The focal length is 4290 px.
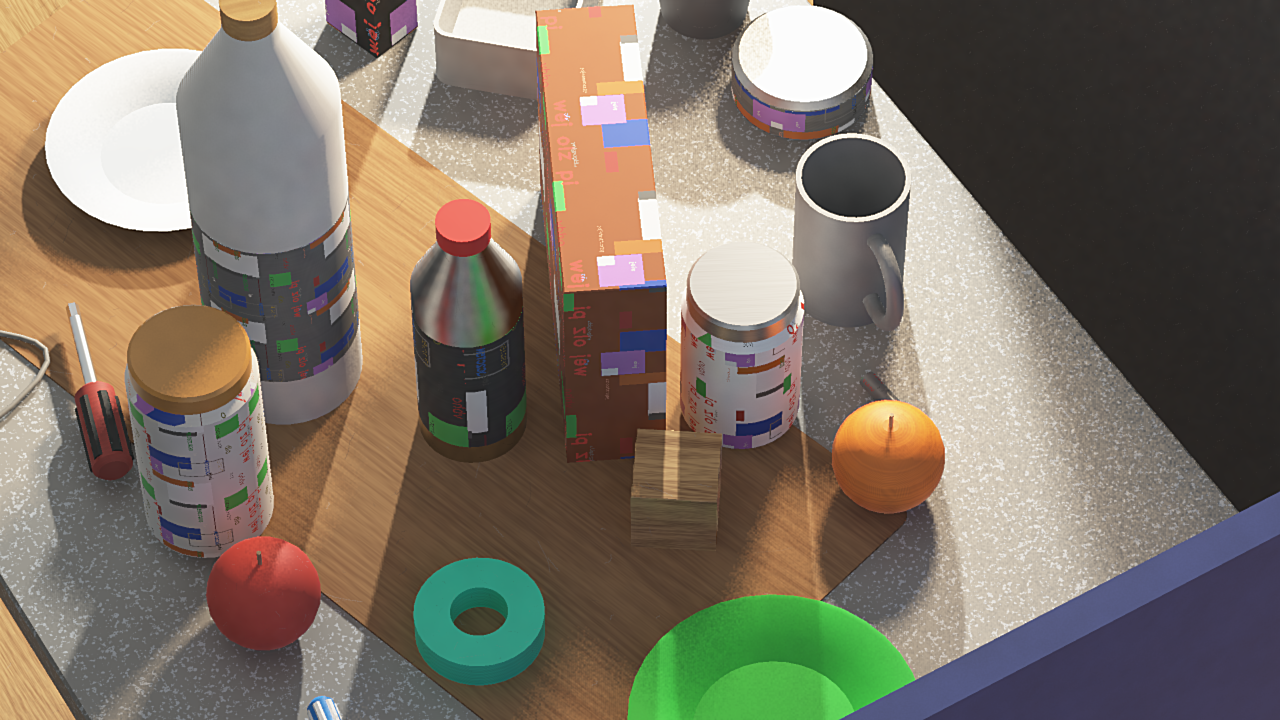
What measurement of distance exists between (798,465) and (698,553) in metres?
0.08

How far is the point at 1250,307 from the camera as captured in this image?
263.6 centimetres

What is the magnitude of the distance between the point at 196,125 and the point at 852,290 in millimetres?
417

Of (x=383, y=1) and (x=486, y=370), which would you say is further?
(x=383, y=1)

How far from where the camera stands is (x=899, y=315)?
2437 millimetres

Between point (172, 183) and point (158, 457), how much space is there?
28.3 centimetres

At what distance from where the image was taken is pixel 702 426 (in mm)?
2430

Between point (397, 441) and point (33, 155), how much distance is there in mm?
311

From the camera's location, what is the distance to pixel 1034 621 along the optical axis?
2000 millimetres

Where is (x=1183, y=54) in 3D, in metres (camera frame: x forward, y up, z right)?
(2.574, 0.183, 0.326)

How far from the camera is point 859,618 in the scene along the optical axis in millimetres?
2349

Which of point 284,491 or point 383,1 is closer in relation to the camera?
point 284,491

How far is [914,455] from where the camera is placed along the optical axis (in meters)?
2.37

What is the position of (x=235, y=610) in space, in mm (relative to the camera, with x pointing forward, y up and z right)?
(2321, -136, -219)

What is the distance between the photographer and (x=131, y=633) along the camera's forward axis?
7.766 feet

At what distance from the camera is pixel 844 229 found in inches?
95.56
